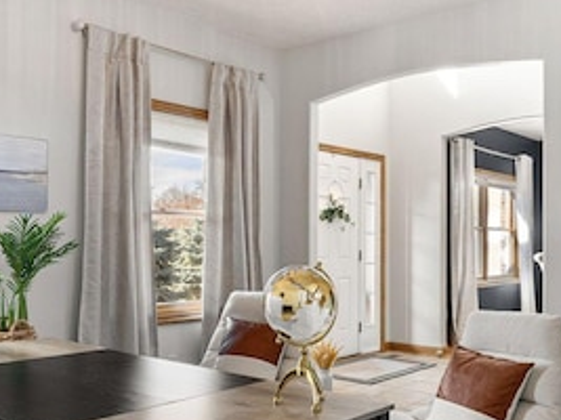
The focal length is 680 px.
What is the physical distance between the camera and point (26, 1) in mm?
4101

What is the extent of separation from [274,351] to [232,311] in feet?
1.40

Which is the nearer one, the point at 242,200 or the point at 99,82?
the point at 99,82

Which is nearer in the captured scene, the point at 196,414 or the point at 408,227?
the point at 196,414

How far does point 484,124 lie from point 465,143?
52cm

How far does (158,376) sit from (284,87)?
386 cm

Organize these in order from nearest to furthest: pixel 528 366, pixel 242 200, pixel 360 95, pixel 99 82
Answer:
1. pixel 528 366
2. pixel 99 82
3. pixel 242 200
4. pixel 360 95

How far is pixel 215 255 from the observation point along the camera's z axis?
5.08 m

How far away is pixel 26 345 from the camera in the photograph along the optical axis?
3085 mm

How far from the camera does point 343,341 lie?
270 inches

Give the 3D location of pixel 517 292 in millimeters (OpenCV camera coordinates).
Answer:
(3156, 1115, 9059)

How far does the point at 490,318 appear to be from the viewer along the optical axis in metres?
3.08

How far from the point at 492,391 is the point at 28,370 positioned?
1.84 meters

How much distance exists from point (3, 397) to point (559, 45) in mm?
3784

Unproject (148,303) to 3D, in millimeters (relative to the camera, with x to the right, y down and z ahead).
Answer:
(-881, 625, 4475)

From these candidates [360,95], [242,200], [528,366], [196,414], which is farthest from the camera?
[360,95]

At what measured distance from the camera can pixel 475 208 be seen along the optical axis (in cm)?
791

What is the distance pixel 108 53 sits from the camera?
4.44 meters

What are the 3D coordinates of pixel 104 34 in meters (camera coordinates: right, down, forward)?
(-1.14, -1.13, 4.43)

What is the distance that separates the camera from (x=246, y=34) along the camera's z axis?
545cm

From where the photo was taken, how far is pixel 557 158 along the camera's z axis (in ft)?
14.1

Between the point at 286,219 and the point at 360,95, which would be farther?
the point at 360,95

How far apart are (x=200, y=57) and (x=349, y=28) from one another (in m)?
1.16
